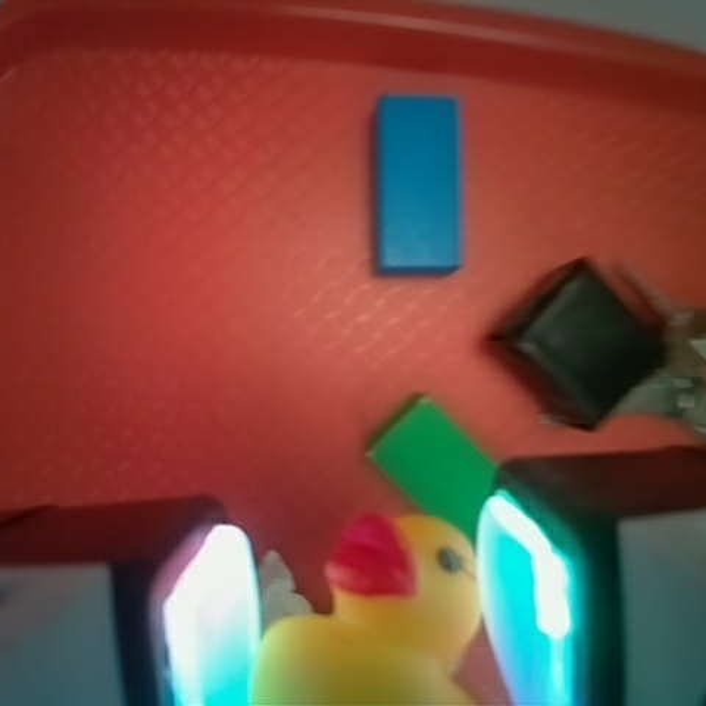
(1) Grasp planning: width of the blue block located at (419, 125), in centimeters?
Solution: 3 centimeters
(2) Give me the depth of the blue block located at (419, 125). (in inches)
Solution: 7 inches.
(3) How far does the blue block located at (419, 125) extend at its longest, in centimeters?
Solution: Probably 6 centimeters.
